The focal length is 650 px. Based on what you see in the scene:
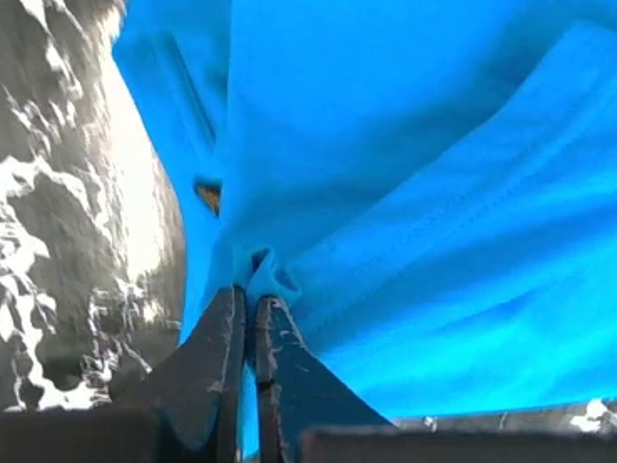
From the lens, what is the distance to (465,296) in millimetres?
284

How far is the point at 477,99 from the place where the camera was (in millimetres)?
261

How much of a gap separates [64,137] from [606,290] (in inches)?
9.61

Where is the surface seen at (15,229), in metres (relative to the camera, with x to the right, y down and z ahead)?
(-0.124, -0.001, 0.268)

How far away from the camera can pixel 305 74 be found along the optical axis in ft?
0.81

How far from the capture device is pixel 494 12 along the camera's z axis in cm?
24.7

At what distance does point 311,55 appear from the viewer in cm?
24.6

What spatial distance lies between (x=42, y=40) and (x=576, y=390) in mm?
285

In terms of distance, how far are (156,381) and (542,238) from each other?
22.6cm

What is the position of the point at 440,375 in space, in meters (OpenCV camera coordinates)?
(0.061, 0.067, 0.309)

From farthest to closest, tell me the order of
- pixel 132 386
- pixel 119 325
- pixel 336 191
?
1. pixel 119 325
2. pixel 336 191
3. pixel 132 386

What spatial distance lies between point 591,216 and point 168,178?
0.18m

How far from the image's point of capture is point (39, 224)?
0.878ft

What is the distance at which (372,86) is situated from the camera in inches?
9.98

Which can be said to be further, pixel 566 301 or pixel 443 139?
pixel 566 301

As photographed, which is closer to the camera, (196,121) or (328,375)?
(328,375)

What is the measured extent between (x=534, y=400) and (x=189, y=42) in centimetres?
23.1

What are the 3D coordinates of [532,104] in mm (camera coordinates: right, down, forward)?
(86, -49, 258)

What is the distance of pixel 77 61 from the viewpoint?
245mm

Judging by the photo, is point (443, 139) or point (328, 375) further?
point (443, 139)

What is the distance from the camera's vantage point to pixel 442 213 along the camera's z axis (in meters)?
0.27

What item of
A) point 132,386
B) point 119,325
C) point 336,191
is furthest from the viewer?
point 119,325
